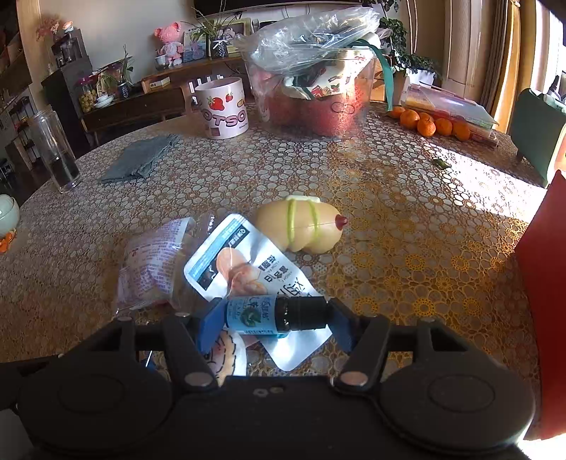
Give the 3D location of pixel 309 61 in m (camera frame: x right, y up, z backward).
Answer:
(0.046, 0.262, -0.315)

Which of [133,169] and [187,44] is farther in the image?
[187,44]

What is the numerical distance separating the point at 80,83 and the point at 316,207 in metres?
2.643

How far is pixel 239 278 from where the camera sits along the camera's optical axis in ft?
0.566

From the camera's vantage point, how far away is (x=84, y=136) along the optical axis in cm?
187.4

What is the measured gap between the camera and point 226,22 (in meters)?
1.372

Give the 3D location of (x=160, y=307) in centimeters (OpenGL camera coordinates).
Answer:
(-10.2, -5.7, -20.8)

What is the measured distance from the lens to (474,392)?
0.136 ft

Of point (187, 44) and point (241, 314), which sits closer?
point (241, 314)

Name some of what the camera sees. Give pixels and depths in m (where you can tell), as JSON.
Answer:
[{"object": "yellow squishy toy", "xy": [304, 226], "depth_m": 0.201}, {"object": "white pouch", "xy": [247, 269], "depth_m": 0.177}, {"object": "strawberry mug", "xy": [220, 108], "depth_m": 0.379}, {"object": "glass jar", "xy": [56, 152]}, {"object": "round table", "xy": [406, 248], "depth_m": 0.225}, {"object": "grey cloth", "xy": [141, 157], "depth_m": 0.400}]

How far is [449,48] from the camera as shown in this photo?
3.325ft

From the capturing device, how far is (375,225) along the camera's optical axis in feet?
0.816

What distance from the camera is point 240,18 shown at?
1365mm

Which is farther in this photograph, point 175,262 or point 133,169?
point 133,169

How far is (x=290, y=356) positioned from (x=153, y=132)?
547 millimetres

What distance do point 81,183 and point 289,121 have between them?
41.3cm

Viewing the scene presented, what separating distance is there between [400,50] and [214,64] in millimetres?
1257

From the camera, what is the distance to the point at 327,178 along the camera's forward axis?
312mm
